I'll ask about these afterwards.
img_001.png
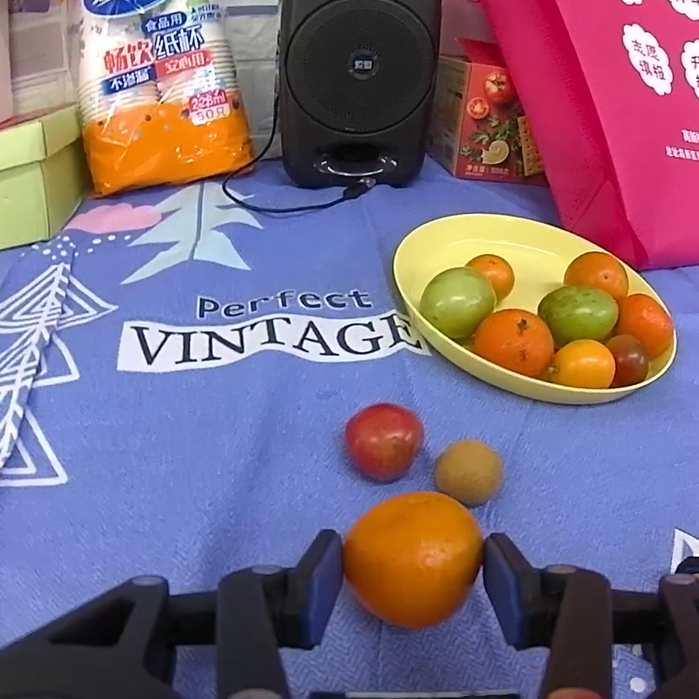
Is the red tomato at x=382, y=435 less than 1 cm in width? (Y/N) N
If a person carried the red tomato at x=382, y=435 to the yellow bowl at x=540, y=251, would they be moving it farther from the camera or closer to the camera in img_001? Farther
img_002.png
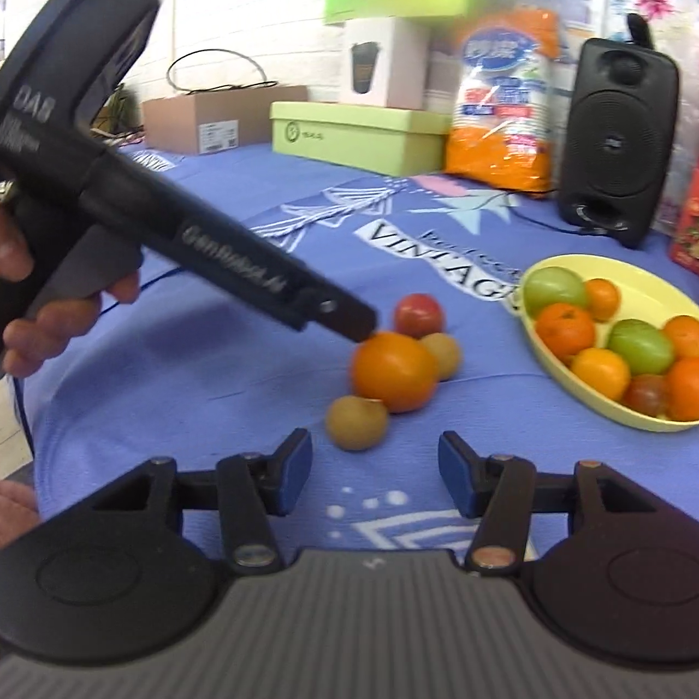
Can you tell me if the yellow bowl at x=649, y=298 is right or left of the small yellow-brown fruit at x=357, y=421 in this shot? Right
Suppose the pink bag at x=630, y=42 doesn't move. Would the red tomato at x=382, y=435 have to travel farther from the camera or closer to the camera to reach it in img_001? Farther
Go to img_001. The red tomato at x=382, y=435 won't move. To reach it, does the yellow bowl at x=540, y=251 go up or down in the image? Down
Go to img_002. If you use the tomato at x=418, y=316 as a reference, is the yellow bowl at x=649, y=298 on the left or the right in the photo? Right
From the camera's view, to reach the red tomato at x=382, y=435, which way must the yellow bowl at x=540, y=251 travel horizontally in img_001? Left
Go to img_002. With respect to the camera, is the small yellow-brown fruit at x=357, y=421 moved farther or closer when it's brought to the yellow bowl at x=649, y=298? Farther
